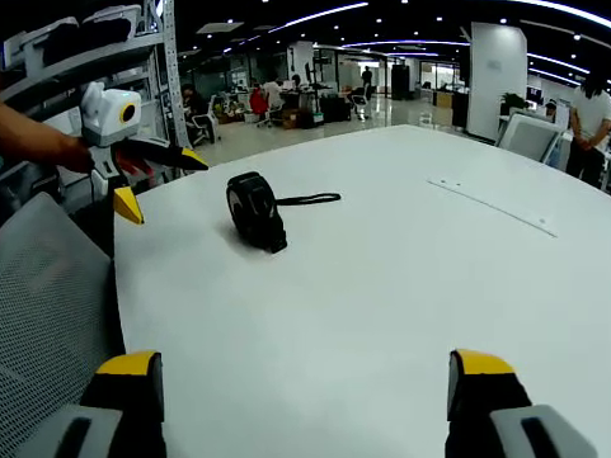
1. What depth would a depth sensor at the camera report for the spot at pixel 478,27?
It's roughly 320.7 centimeters from the lens.
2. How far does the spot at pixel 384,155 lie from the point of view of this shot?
The spot at pixel 384,155 sits about 68.3 centimeters away.
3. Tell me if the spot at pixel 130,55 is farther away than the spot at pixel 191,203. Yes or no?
yes
